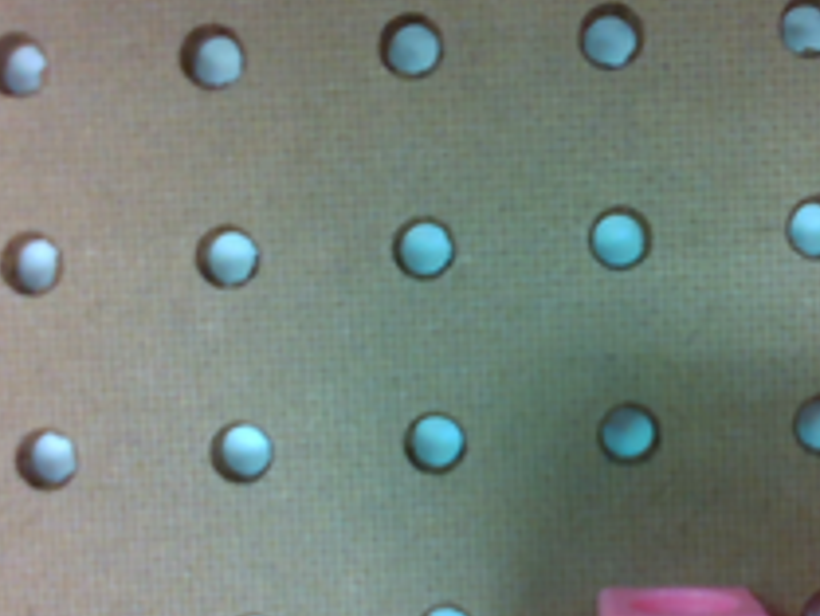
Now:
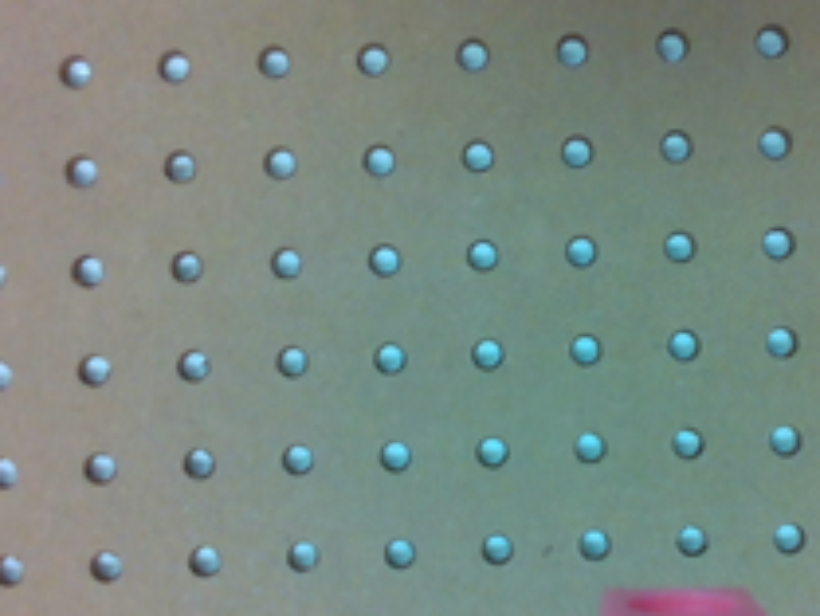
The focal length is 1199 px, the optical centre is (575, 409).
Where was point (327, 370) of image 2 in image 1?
[104, 281]
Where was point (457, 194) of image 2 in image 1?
out of view
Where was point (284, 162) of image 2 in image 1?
out of view
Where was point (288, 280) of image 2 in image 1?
[23, 99]
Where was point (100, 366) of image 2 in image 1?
out of view
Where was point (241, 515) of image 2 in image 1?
out of view
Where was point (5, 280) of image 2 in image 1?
out of view
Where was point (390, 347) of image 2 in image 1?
[231, 235]
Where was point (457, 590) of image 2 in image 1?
out of view
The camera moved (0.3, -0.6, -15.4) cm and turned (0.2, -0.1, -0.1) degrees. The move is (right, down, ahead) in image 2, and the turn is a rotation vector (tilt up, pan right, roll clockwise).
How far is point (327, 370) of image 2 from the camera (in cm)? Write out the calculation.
Match in image 1: (104, 281)
Lens distortion: small
Corrected for the turn = (104, 281) rotated by (-0.2, 0.1, 0.1) degrees = (107, 284)
Disparity in x = 107 - 327 = -220 px
Pixels from centre = 107 - 575 = -468 px
Depth = (focal length * move right - pixels from centre * move ahead) / disparity = (1199 * 0.3 - (-468) * (-15.4)) / (-220) = (359.7 - 7207.2) / (-220) = -6847.5 / (-220) = 31.1 cm
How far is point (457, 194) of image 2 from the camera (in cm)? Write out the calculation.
Match in image 1: out of view, so can't triangulate
Estimated depth: about 30.8 cm
